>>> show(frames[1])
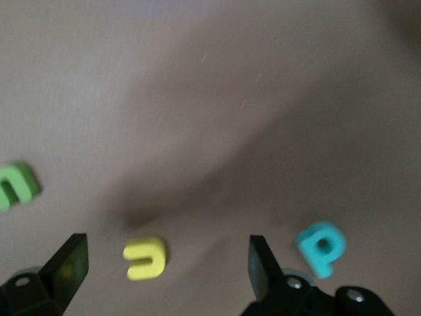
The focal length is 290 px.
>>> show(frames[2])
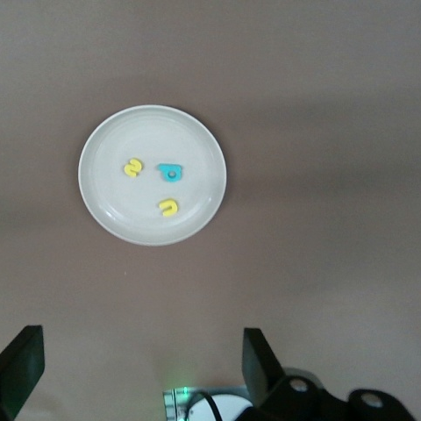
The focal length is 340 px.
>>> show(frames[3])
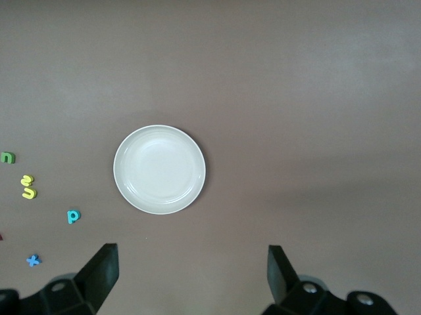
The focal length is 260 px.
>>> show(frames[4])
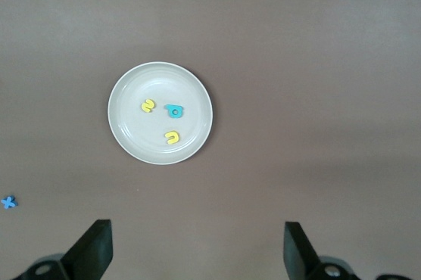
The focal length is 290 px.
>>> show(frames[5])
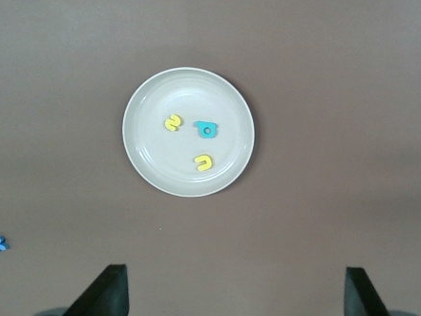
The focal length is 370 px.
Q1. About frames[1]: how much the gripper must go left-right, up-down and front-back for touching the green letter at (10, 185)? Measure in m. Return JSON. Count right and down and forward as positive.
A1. {"right_m": -0.097, "down_m": -0.030, "forward_m": 0.013}

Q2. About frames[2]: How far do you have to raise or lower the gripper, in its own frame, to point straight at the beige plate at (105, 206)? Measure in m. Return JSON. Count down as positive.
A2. {"down_m": -0.029}

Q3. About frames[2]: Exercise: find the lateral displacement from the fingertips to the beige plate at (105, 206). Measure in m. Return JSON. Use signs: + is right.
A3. {"right_m": -0.077}

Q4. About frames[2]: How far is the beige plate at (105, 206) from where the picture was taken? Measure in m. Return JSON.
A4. {"answer_m": 0.488}

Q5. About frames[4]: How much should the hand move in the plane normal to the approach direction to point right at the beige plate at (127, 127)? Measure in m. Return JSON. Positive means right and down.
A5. {"right_m": -0.167, "down_m": 0.000}

